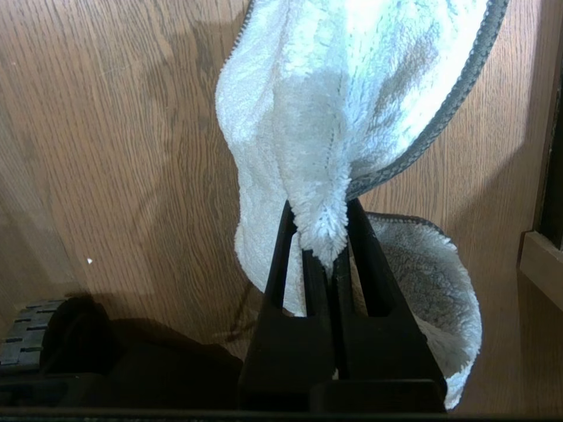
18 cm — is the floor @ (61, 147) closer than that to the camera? no
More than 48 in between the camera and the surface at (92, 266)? no
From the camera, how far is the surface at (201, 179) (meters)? 0.464
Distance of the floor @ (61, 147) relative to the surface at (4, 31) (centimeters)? 12.9
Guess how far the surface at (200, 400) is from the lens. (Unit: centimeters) 46.9
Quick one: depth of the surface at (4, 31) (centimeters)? 39.9
